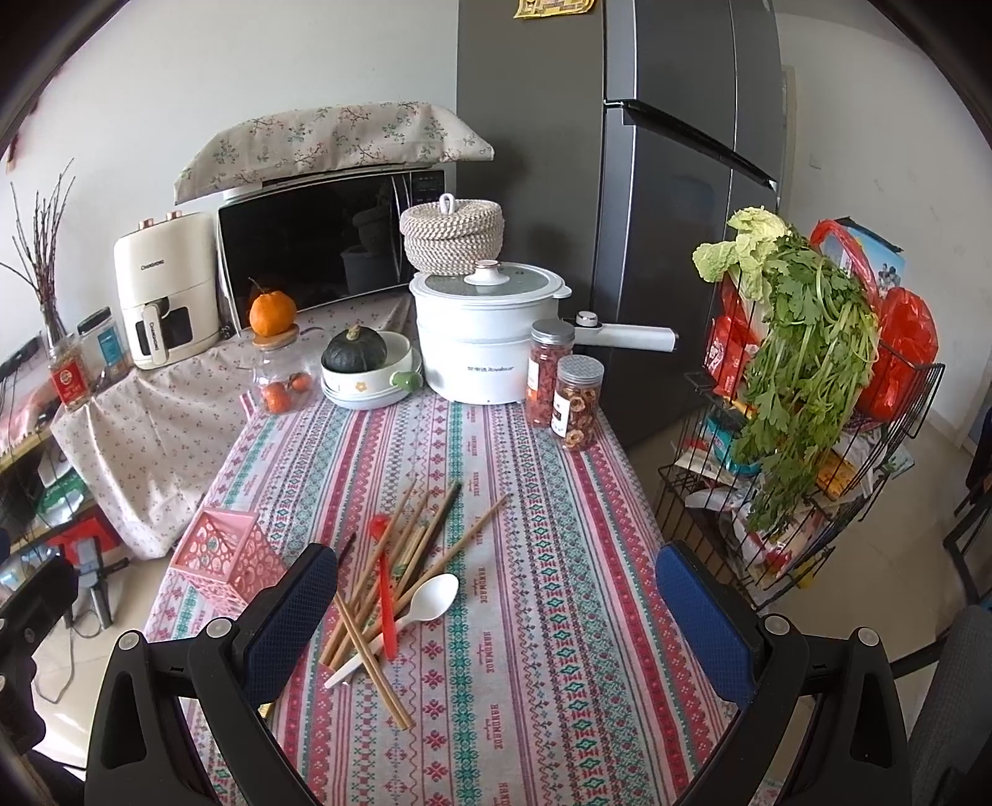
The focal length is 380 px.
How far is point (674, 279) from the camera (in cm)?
69.8
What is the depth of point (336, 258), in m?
0.61
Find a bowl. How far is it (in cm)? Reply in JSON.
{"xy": [342, 384], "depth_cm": 52.8}
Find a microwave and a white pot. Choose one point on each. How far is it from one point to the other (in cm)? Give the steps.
Microwave: pixel (322, 239), depth ≈ 57.3 cm
White pot: pixel (473, 323), depth ≈ 48.1 cm
Offset across the image ≈ 35.6 cm
Depth offset = 57.3 - 48.1 = 9.2 cm
Distance = √(offset across the image² + depth offset²) = √(35.6² + 9.2²) = 36.8 cm
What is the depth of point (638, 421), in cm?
90.5
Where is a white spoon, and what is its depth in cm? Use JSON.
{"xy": [432, 600], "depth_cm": 32.2}
